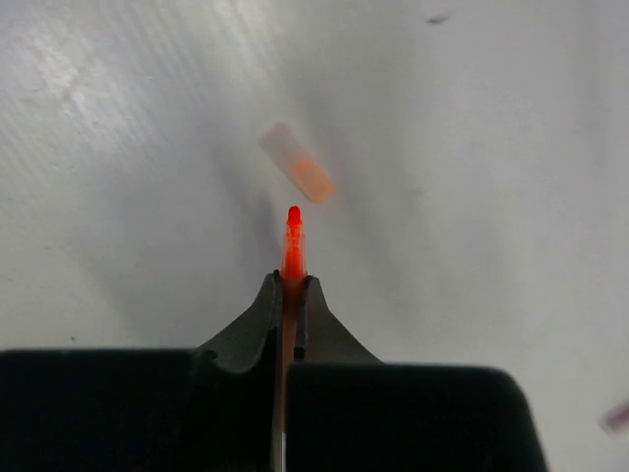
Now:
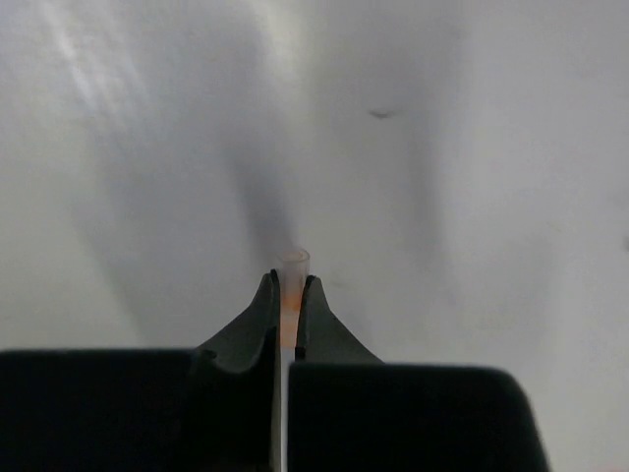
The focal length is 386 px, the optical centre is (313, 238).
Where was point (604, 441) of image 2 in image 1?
out of view
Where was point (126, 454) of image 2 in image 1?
on the gripper
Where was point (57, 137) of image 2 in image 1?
[154, 84]
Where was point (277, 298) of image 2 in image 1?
on the gripper
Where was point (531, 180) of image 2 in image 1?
[559, 51]
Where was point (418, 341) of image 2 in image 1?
[483, 229]
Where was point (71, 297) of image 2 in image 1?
[181, 236]
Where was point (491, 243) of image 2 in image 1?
[533, 120]
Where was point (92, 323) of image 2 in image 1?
[202, 258]
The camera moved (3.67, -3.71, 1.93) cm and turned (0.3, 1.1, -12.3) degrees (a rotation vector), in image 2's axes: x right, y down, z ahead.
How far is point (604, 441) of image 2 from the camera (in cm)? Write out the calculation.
Match in image 1: out of view, so can't triangulate
Depth ≈ 27.3 cm
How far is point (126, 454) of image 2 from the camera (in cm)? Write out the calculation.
Match in image 1: it moves with the camera, so can't triangulate
Depth ≈ 2.9 cm
